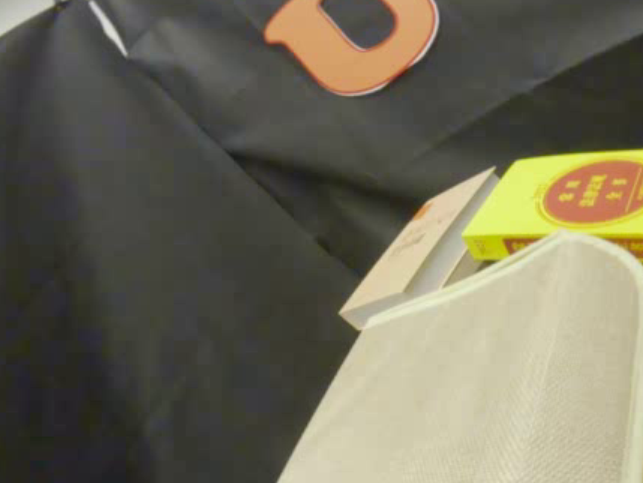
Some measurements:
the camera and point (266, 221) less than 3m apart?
yes
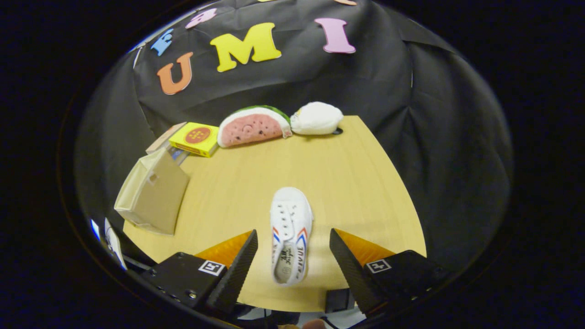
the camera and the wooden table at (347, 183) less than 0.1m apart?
no
